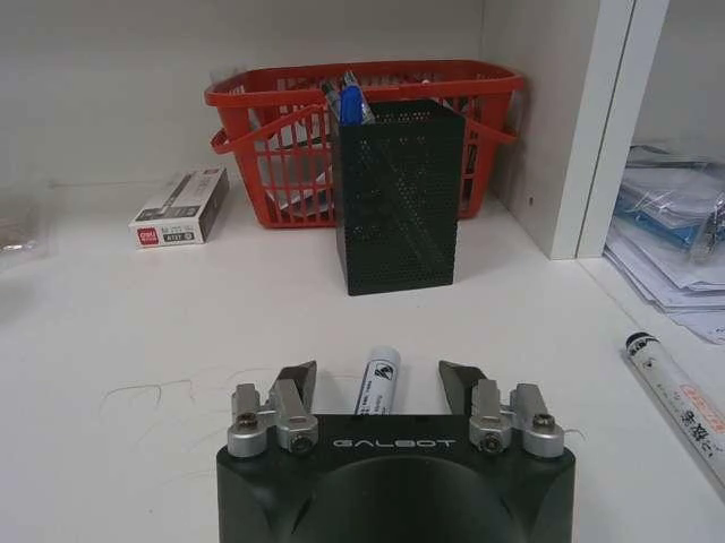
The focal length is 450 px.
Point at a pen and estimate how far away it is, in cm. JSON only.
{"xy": [375, 379], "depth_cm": 21.3}
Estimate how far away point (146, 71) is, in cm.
46.6
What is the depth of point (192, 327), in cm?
27.4
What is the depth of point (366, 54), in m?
0.463
